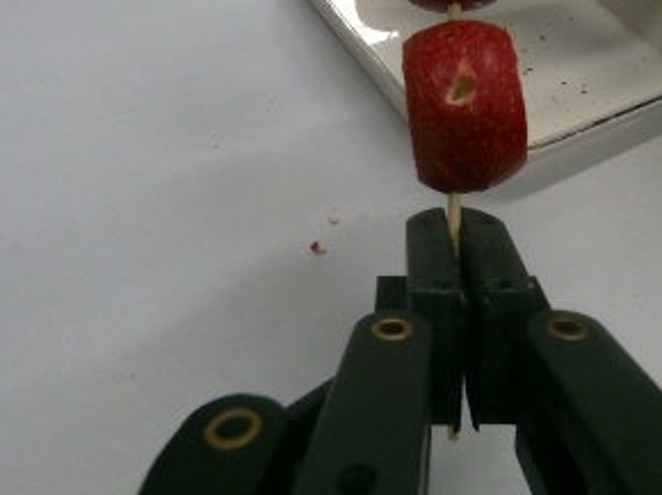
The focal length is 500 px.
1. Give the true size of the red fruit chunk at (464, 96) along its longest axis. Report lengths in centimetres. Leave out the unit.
2.8
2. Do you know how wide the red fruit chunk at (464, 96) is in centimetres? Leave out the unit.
1.8
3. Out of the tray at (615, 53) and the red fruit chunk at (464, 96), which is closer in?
red fruit chunk
